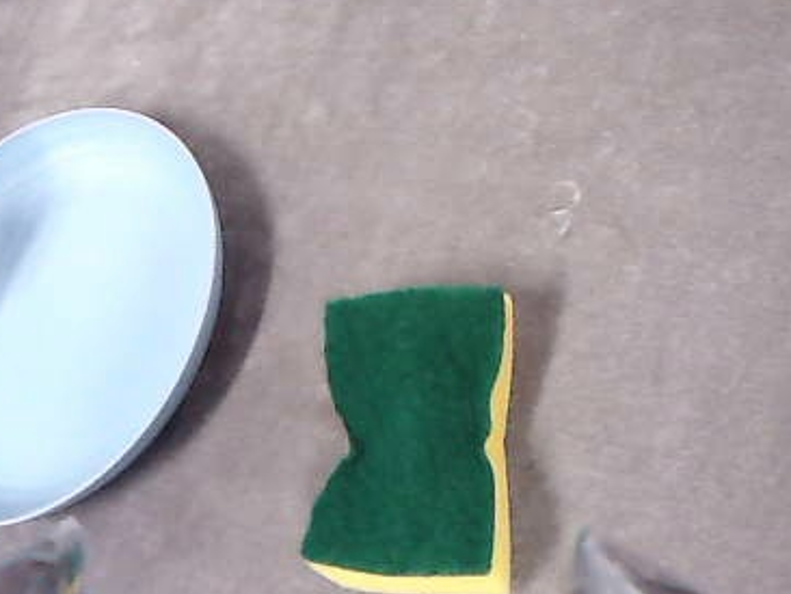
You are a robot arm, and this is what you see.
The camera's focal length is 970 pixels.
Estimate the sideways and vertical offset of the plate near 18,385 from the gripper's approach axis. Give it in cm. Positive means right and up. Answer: (-14.3, -9.8)
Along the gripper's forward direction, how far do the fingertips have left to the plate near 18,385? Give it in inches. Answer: 11.8
